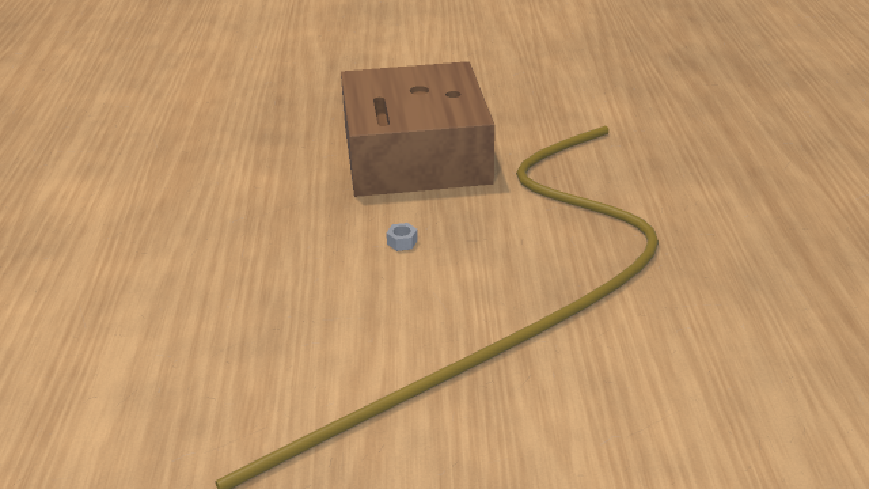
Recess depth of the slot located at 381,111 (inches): 0.4 inches
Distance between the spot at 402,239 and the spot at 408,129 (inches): 2.4 inches
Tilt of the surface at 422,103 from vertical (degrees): 90°
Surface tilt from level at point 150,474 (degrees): 0°
